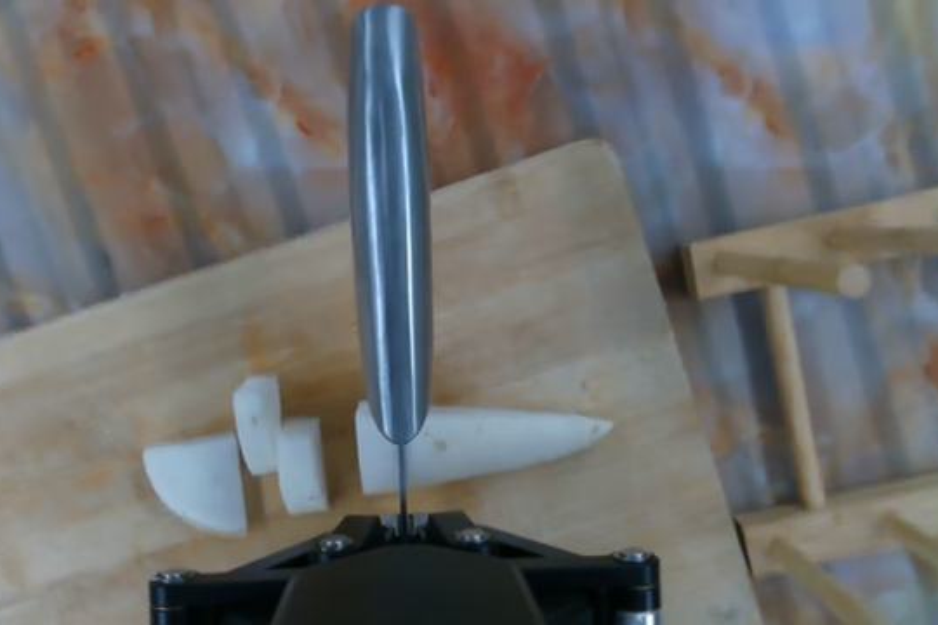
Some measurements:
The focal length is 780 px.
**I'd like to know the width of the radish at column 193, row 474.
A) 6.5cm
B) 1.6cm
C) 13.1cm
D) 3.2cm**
D) 3.2cm

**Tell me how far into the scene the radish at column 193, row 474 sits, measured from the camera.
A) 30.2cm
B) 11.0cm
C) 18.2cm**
A) 30.2cm

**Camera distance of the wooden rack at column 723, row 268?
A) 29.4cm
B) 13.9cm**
A) 29.4cm

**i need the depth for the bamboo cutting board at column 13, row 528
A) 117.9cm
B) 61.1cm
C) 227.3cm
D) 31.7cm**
D) 31.7cm

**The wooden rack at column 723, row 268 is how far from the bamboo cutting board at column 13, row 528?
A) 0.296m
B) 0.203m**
A) 0.296m

